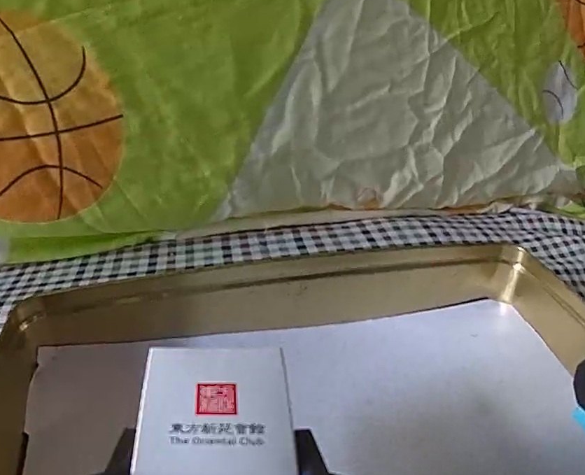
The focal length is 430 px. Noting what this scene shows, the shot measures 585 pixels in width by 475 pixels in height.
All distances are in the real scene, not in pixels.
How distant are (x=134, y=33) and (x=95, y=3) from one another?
0.109 feet

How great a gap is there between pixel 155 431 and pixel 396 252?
0.540 feet

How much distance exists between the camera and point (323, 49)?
0.932ft

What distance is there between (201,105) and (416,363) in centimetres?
20.4

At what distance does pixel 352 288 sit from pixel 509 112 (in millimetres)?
265

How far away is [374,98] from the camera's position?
31.2 cm

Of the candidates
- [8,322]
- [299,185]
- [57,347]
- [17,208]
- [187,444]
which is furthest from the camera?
[299,185]

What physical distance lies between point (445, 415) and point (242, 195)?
0.20 meters

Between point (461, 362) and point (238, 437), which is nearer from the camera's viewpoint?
point (238, 437)

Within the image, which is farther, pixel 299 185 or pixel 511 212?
pixel 511 212

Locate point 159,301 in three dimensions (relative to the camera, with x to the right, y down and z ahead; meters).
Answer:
(-0.065, 0.031, 0.201)

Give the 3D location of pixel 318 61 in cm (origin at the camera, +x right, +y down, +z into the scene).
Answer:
(2.2, -12.5, 28.7)

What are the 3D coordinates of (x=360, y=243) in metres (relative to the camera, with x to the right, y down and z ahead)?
(0.053, 0.003, 0.333)

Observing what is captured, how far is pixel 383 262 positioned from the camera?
22.6 centimetres

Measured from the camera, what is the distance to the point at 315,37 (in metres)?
0.28

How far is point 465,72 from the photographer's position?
32.7 cm

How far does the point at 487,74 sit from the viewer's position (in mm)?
334

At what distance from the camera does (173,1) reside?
237mm

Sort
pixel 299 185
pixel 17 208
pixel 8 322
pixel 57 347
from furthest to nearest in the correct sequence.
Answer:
pixel 299 185
pixel 17 208
pixel 57 347
pixel 8 322

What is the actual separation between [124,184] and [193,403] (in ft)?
0.69

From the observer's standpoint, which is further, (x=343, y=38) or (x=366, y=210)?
(x=366, y=210)

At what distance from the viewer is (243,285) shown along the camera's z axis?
0.690 ft

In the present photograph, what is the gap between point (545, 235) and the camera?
1.164 ft
